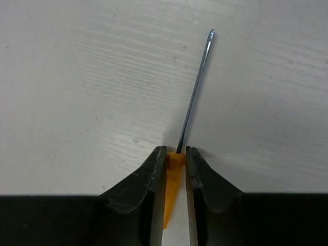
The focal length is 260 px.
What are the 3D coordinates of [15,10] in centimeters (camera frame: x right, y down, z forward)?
(-8.5, -6.4, 15.0)

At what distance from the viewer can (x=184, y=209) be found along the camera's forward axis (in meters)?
0.162

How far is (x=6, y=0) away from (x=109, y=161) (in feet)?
0.358

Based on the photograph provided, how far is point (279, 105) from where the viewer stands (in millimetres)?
135

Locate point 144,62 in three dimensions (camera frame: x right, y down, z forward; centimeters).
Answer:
(-1.1, -3.3, 14.3)

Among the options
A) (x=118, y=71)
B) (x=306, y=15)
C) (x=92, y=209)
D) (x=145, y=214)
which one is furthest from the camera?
(x=118, y=71)

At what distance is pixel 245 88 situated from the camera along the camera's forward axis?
0.446 ft

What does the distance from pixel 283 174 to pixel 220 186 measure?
0.245 ft

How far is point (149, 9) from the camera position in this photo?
135 mm

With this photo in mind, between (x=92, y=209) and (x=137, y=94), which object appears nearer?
(x=92, y=209)

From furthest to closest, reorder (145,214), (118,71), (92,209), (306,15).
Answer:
(118,71) > (306,15) > (145,214) > (92,209)

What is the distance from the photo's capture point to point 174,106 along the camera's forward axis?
0.146m

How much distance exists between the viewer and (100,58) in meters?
0.148

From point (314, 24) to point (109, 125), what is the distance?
4.76 inches

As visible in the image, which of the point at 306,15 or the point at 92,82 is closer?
the point at 306,15

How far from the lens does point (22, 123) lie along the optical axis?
16.9cm

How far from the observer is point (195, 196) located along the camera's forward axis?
3.13 inches

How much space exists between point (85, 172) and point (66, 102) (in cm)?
4.6

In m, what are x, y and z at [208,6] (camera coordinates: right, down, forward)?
(0.022, -0.059, 0.129)

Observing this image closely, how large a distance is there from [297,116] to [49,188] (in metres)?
0.160

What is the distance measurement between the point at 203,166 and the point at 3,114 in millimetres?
135

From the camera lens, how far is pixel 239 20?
0.128 m
